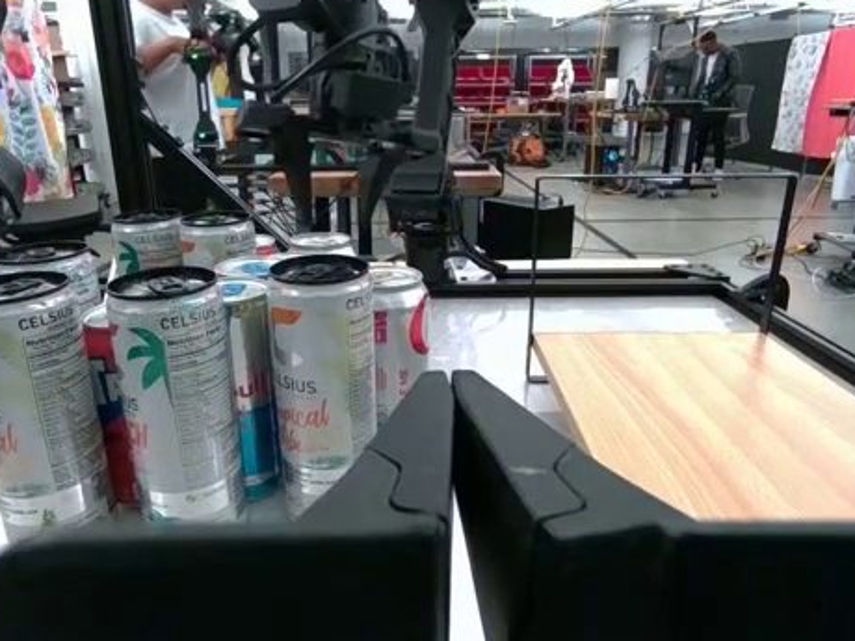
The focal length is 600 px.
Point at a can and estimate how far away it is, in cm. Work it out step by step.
Position in the image: (166, 374)
Edges: (122, 401), (231, 389)
Size in the image = sqrt((231 - 122)^2 + (401 - 389)^2) = 110 px
Actual size: about 5.4 cm
Distance = focal length * actual size / size in the image = 600 * 5.4 / 110 = 29.5 cm
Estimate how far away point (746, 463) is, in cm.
33.4
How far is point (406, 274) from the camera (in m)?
0.42
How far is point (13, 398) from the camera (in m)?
0.29
